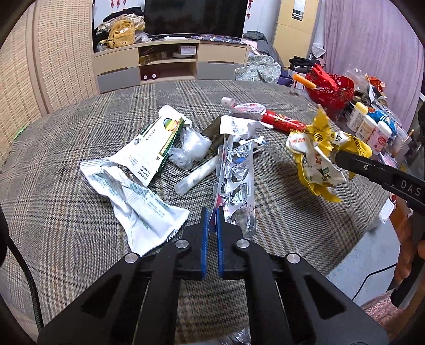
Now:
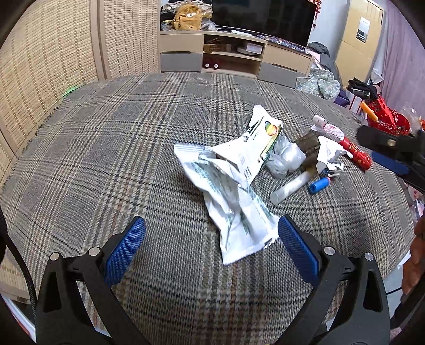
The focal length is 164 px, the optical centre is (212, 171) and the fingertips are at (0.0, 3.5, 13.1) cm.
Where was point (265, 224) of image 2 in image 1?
[164, 216]
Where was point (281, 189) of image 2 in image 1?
[184, 179]
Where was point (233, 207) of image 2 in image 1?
[129, 205]
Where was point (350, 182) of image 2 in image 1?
[282, 154]
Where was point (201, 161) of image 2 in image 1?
[99, 171]
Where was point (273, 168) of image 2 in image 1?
[177, 161]
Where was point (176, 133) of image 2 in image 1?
[96, 152]
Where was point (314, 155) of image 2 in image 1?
[222, 137]
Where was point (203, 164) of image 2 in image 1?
[100, 173]
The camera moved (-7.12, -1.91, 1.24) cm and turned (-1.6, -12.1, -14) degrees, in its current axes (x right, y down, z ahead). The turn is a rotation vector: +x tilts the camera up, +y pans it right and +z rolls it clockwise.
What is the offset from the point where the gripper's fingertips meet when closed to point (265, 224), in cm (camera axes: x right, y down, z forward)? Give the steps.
In image 1: (164, 216)
Lens distortion: too large to triangulate
Depth ≈ 13.8 cm
Right of the camera ≈ 4.8 cm
Down from the camera ≈ 4.8 cm
Offset = (right, down, depth) − fingertips = (4.8, 4.8, 13.8) − (0.0, 3.5, 13.1) = (4.8, 1.3, 0.7) cm
Between the fingers? maybe
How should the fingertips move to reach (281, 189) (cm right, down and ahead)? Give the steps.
In image 1: (184, 179)
Lens distortion: too large to triangulate
Depth ≈ 17.3 cm
Right of the camera ≈ 7.7 cm
Down from the camera ≈ 2.0 cm
Offset = (right, down, depth) − fingertips = (7.7, 2.0, 17.3) − (0.0, 3.5, 13.1) = (7.7, -1.5, 4.2) cm
Between the fingers? no
